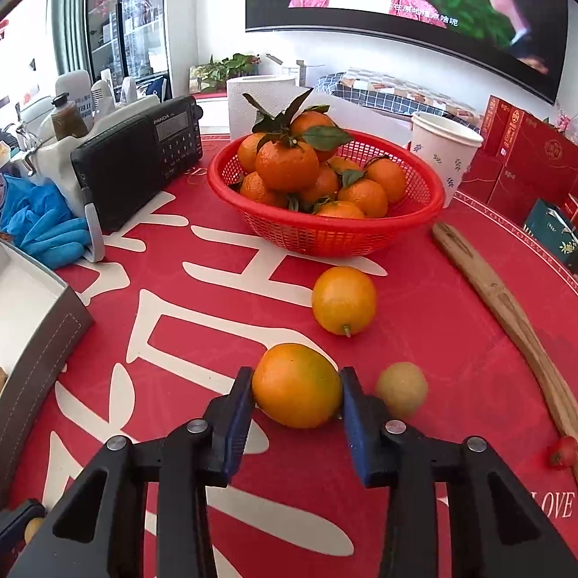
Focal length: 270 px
Is the green-tinged orange seen at (297, 386)'s width bigger than 1.9 centimeters? yes
Depth reading at the green-tinged orange seen at (297, 386) in cm? Round it. Digits only. 10
At what distance from the camera does the red tablecloth seen at (450, 338) appear in cm? Round it. Digits only. 15
